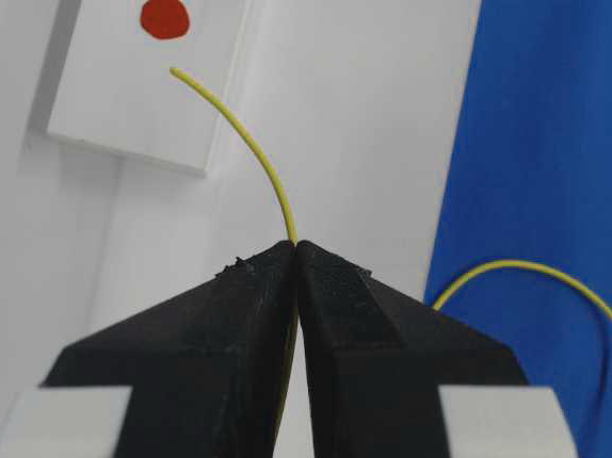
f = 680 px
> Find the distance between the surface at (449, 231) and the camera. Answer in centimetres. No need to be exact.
I'd say 26 centimetres.
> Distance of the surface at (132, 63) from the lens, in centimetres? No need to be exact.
Somewhere near 23 centimetres.
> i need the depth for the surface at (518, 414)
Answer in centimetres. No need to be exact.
That's 7 centimetres.
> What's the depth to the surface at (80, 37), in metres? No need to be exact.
Looks like 0.23 metres.
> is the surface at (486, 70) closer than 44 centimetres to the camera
yes
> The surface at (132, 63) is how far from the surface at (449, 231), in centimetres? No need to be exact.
I'd say 13 centimetres.
